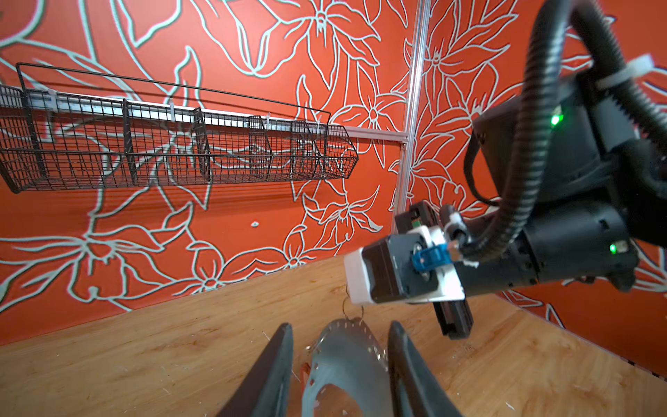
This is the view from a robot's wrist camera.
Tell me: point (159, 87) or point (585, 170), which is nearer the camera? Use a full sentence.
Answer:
Between point (159, 87) and point (585, 170), the one closer to the camera is point (585, 170).
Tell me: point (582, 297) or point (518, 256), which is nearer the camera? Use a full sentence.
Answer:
Between point (582, 297) and point (518, 256), the one closer to the camera is point (518, 256).
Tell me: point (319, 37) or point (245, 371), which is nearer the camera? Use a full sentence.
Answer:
Between point (319, 37) and point (245, 371), the one closer to the camera is point (245, 371).
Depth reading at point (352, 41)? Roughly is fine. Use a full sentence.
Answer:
Point (352, 41) is at a depth of 68 cm.
